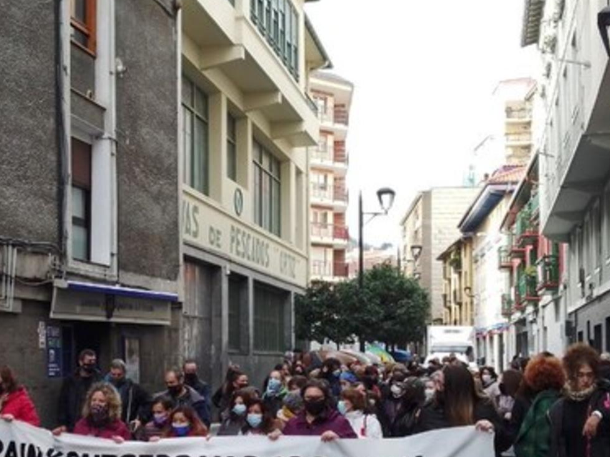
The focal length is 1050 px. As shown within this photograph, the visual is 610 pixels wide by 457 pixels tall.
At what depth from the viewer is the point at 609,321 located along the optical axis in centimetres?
2959

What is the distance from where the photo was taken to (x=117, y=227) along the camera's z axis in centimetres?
1624

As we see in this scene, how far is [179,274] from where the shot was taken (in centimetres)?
1908

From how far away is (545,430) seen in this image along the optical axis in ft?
27.5

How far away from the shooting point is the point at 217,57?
23141 mm

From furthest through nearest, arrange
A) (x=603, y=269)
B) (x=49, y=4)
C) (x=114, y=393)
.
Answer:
1. (x=603, y=269)
2. (x=49, y=4)
3. (x=114, y=393)

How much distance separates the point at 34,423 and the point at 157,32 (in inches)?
419

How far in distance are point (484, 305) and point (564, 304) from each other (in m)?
35.7

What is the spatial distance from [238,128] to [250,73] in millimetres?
2066

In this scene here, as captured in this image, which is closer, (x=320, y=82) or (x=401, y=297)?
(x=401, y=297)

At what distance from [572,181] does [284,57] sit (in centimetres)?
818

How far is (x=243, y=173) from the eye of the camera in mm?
26593

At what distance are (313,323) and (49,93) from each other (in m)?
26.6

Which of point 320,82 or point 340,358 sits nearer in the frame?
point 340,358

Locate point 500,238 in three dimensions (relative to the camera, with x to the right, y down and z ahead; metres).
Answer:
(11.99, 0.71, 66.25)

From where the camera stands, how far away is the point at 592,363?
26.0 ft

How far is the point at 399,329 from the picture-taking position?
46024 mm

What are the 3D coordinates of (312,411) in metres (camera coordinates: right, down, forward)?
(0.06, 1.37, 7.79)

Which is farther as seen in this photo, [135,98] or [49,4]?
[135,98]

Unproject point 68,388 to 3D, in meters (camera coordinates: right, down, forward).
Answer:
(-2.74, 1.85, 11.90)

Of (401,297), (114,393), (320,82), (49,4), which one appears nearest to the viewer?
(114,393)

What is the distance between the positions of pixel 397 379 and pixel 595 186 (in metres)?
13.0

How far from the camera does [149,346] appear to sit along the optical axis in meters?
17.6
